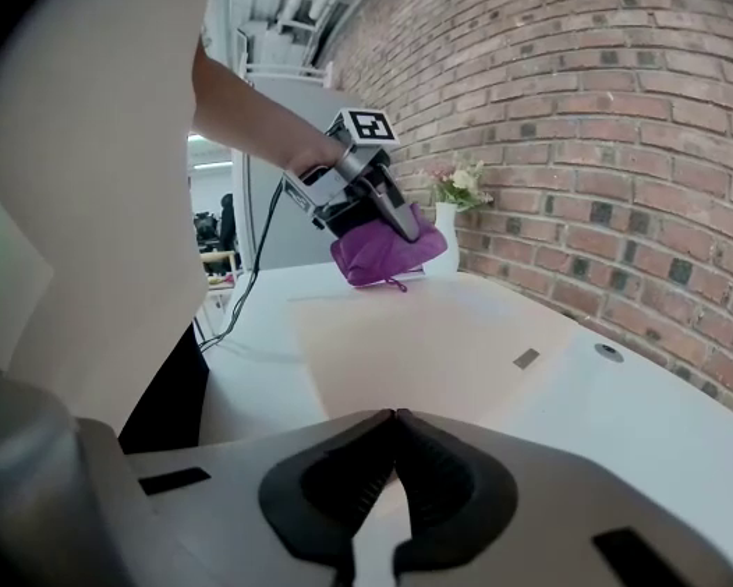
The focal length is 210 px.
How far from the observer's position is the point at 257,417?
0.613 feet

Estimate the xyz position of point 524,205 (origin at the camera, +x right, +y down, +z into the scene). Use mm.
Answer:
(380, -222, 413)

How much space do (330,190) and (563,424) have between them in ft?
1.253

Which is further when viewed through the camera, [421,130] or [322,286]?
[421,130]

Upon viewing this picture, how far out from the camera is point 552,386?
0.640ft

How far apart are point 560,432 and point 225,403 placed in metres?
0.365

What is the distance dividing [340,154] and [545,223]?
462 mm

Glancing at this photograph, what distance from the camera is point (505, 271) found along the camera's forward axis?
49.3 cm

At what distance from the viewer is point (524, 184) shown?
40.1 cm

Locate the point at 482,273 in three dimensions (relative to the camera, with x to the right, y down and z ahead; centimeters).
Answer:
(33.9, -6.0, 56.1)

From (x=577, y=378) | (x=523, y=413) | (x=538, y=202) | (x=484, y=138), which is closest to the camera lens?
(x=523, y=413)

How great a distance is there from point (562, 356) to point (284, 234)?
1103 mm

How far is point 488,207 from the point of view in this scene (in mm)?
506

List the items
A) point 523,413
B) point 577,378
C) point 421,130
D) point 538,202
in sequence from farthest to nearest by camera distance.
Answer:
point 421,130
point 538,202
point 577,378
point 523,413

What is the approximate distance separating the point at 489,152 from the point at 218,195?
5.593 metres

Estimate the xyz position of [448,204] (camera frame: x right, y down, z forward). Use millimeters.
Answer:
(210, -238, 509)

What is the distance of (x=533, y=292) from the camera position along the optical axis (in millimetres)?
431

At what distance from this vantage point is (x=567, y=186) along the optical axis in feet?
1.021

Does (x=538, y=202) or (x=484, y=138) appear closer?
(x=538, y=202)

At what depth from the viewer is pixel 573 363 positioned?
225mm

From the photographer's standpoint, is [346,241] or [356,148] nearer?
[356,148]

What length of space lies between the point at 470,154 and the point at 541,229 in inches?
12.33

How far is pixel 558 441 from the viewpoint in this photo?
13.0cm
